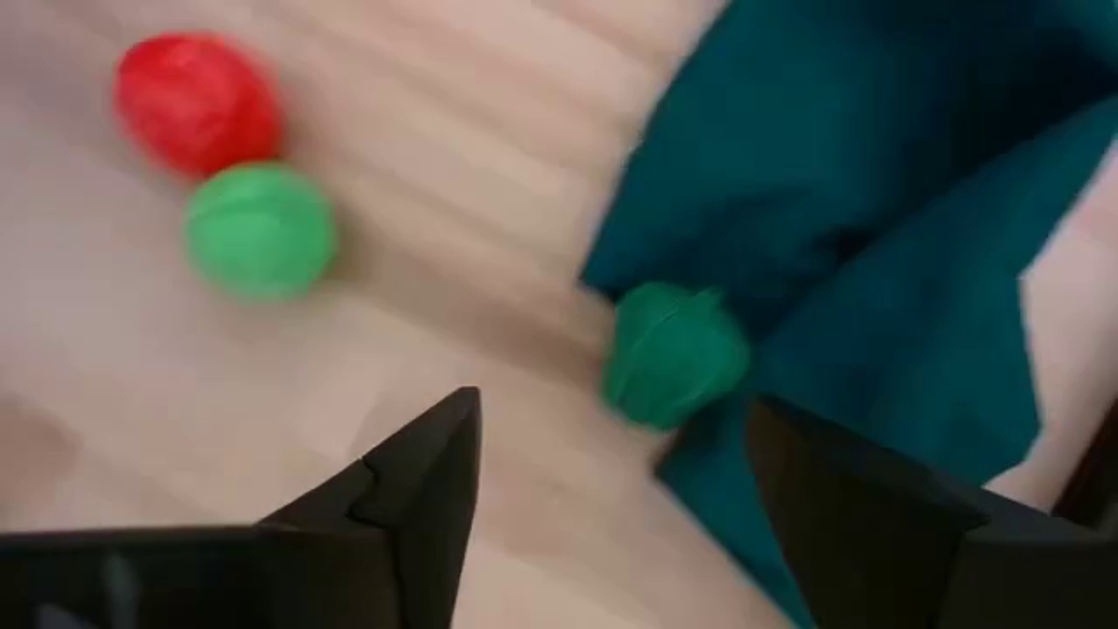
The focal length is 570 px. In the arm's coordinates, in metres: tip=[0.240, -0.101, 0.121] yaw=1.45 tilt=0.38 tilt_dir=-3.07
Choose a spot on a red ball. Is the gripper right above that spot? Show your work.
Red ball: pixel (196, 102)
Spot straight below the gripper: (606, 373)
Gap right in the image ≈ -0.146 m
Gap up in the image ≈ 0.098 m
Image right, in the arm's axes = (cos(yaw), sin(yaw)) = (cos(1.45), sin(1.45)) = (0.121, 0.993)
Image up, in the arm's axes = (-sin(yaw), cos(yaw)) = (-0.993, 0.121)
Move = gap right * image right + gap up * image up = -0.146 * (0.121, 0.993) + 0.098 * (-0.993, 0.121) = (-0.115, -0.133) m
New position = tip + move = (0.240, -0.101) + (-0.115, -0.133) = (0.125, -0.234) m
Distance to move = sqrt((-0.115)^2 + (-0.133)^2) = 0.176 m
Lined up (within 0.02 m)? 0.176 >= 0.02, so no
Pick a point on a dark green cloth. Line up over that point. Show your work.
Dark green cloth: pixel (879, 137)
Spot straight below the gripper: (606, 373)
Gap right in the image ≈ 0.104 m
Gap up in the image ≈ 0.089 m
Image right, in the arm's axes = (cos(yaw), sin(yaw)) = (cos(1.45), sin(1.45)) = (0.121, 0.993)
Image up, in the arm's axes = (-sin(yaw), cos(yaw)) = (-0.993, 0.121)
Move = gap right * image right + gap up * image up = 0.104 * (0.121, 0.993) + 0.089 * (-0.993, 0.121) = (-0.076, 0.114) m
New position = tip + move = (0.240, -0.101) + (-0.076, 0.114) = (0.164, 0.013) m
Distance to move = sqrt((-0.076)^2 + 0.114^2) = 0.137 m
Lined up to begin with (within 0.02 m)? 0.137 >= 0.02, so no
